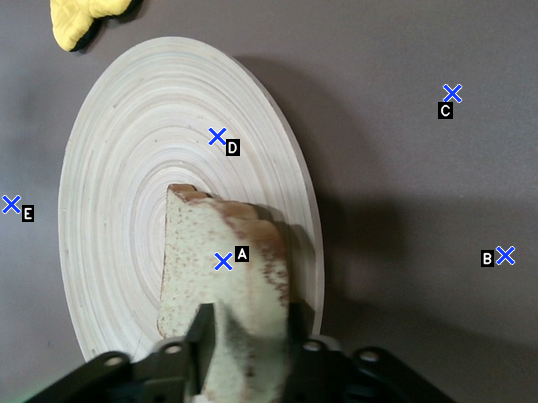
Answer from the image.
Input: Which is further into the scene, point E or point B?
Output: Point E, by depth.
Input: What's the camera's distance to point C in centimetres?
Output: The camera is 16 centimeters from point C.
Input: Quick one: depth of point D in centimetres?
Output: Depth: 22 centimeters.
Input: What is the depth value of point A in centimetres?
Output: Maybe 16 centimeters.
